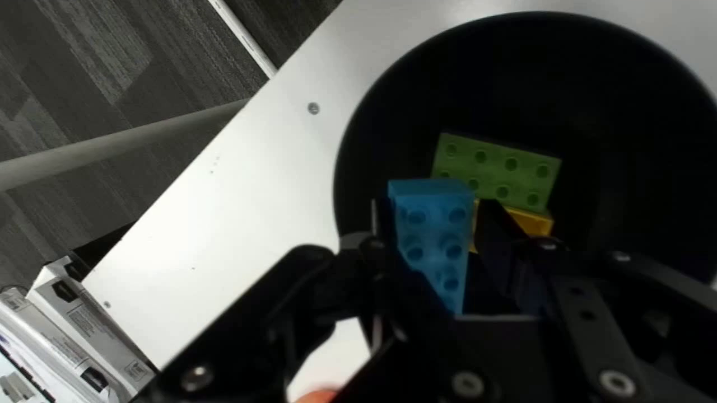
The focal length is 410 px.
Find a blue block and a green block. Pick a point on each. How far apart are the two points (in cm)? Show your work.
Blue block: at (434, 224), depth ≈ 16.3 cm
Green block: at (498, 170), depth ≈ 22.3 cm
Difference in the image plane ≈ 5.3 cm
Depth difference = 22.3 − 16.3 = 6.0 cm
Distance = √(difference in the image plane² + depth difference²) = √(5.3² + 6.0²) = 8.0 cm
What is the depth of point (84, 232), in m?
1.613
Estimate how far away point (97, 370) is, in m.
0.796
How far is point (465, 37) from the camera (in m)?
0.175
